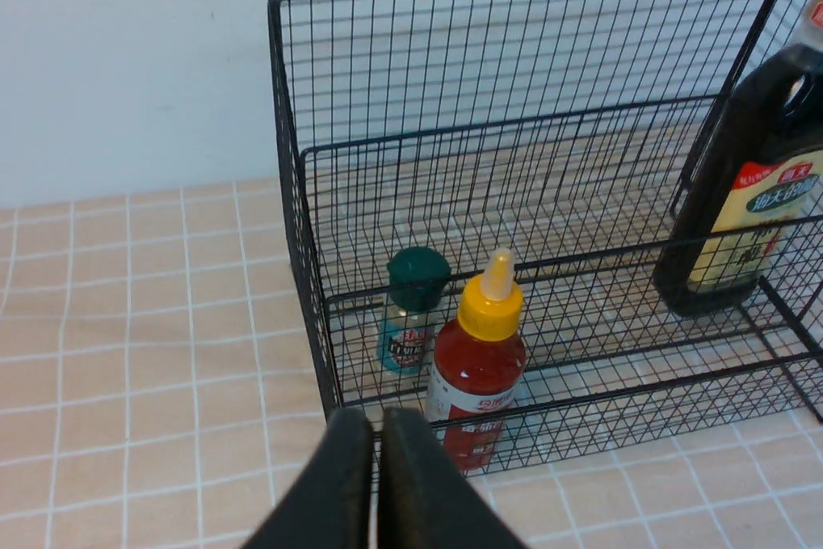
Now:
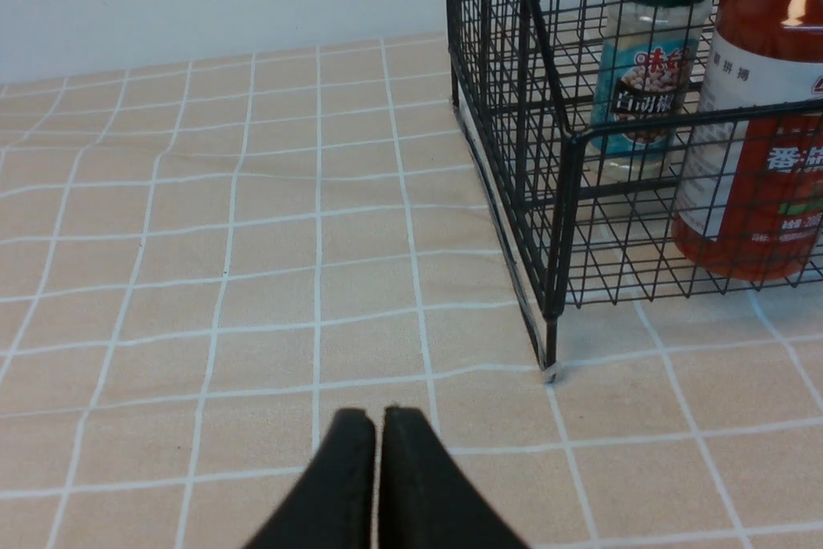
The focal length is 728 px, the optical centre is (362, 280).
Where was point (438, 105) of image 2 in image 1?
[280, 262]
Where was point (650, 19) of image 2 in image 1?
[406, 314]
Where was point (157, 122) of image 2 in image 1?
[52, 276]
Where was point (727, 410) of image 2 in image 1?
hidden
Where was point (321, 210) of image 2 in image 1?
[196, 379]
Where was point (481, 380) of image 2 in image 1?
hidden
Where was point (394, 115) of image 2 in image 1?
[247, 272]
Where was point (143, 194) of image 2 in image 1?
[52, 363]
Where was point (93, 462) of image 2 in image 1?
out of view
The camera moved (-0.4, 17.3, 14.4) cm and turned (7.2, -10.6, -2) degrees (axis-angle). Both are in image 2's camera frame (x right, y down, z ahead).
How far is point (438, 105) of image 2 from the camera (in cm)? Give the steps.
Match in image 1: (280, 262)
Lens distortion: small
Corrected for the turn = (280, 262) rotated by (-7.2, 10.6, 2) degrees = (414, 353)
Parallax in y = 353 - 105 = 248 px
Pixels from centre = 353 - 280 = 73 px
Depth = (focal length * move down - pixels from centre * move ahead) / parallax = (728 * 17.3 - 73 * 14.4) / 248 = (12594.4 - 1051.2) / 248 = 11543.2 / 248 = 46.5 cm
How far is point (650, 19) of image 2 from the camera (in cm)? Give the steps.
Match in image 1: (406, 314)
Lens distortion: small
Corrected for the turn = (406, 314) rotated by (-7.2, 10.6, 2) degrees = (543, 413)
Parallax in y = 413 - 19 = 394 px
Pixels from centre = 413 - 280 = 133 px
Depth = (focal length * move down - pixels from centre * move ahead) / parallax = (728 * 17.3 - 133 * 14.4) / 394 = (12594.4 - 1915.2) / 394 = 10679.2 / 394 = 27.1 cm
